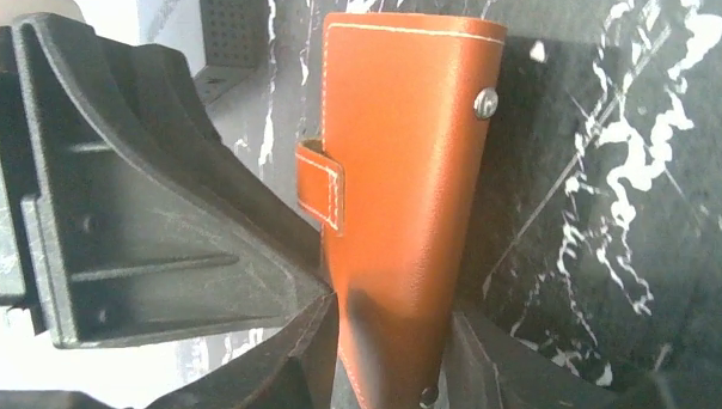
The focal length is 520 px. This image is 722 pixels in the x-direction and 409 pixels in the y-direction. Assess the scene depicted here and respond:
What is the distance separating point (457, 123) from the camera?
10.6 centimetres

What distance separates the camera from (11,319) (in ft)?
0.53

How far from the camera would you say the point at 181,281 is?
17.2 cm

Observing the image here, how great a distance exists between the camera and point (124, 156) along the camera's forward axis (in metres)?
0.16

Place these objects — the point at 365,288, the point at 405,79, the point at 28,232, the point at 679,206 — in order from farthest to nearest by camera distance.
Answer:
the point at 28,232 > the point at 365,288 > the point at 405,79 > the point at 679,206

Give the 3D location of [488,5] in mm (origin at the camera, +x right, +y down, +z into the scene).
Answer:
(32, -50, 132)

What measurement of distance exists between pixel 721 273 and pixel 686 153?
23 millimetres

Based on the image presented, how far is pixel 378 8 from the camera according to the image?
17.4 cm

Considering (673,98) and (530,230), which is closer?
(673,98)

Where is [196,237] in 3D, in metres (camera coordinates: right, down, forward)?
(-0.052, 0.011, 0.170)

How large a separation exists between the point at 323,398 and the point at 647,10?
0.10 m

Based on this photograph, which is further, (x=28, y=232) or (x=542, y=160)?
(x=28, y=232)

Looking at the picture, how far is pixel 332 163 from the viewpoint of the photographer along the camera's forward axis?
0.488ft

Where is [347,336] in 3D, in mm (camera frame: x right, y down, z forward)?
(-4, 40, 155)

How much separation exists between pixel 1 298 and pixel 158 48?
102mm

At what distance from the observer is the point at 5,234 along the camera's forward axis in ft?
0.54

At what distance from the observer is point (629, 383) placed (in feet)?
0.34

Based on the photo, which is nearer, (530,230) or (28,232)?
(530,230)

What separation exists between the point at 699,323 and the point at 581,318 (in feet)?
0.09

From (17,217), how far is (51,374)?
683mm

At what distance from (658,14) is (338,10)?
12.3 cm

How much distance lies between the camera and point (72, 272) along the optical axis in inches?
6.35

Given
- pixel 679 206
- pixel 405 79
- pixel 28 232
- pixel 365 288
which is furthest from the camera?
pixel 28 232
